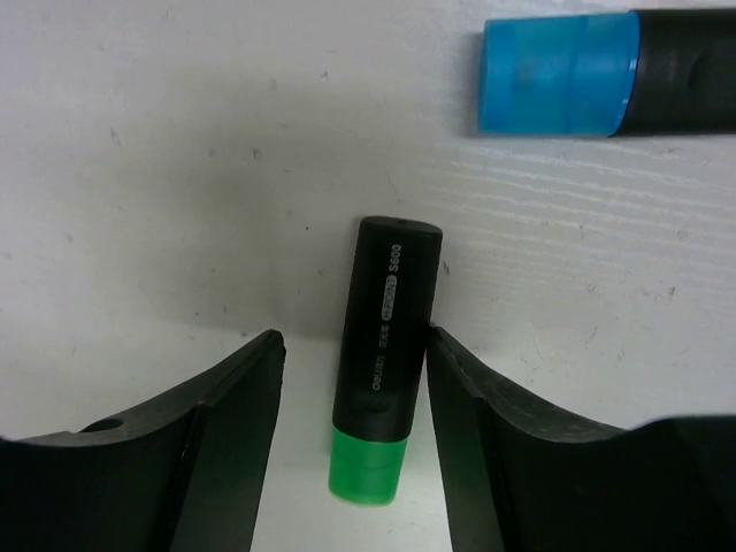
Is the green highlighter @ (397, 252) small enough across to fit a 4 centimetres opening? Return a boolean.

True

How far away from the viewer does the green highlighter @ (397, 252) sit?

12.7 centimetres

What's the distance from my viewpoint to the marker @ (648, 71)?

9.7 centimetres

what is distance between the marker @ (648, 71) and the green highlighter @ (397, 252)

7.1 centimetres

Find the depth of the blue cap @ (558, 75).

10.0 centimetres

